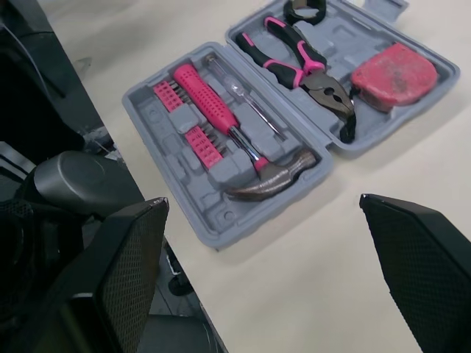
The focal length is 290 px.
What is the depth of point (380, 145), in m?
0.25
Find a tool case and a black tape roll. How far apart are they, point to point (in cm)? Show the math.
Tool case: pixel (352, 33), depth ≈ 29.5 cm
Black tape roll: pixel (310, 18), depth ≈ 31.1 cm
Gap in the image plane ≈ 4.6 cm
Depth gap = 31.1 - 29.5 = 1.6 cm
Total distance = √(gap in the image plane² + depth gap²) = √(4.6² + 1.6²) = 4.9 cm
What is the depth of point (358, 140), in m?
0.23
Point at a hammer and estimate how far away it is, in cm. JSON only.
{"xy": [277, 178], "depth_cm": 23.0}
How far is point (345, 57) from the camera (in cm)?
27.6
